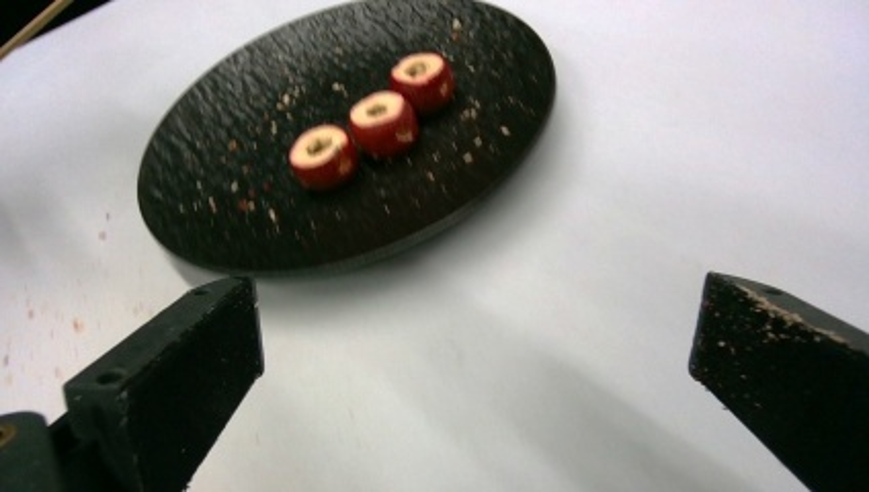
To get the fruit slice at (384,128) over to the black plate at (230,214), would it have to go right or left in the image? left
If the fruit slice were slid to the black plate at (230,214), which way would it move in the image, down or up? down
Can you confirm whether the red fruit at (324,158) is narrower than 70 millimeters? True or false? true
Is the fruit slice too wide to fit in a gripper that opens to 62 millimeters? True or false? false
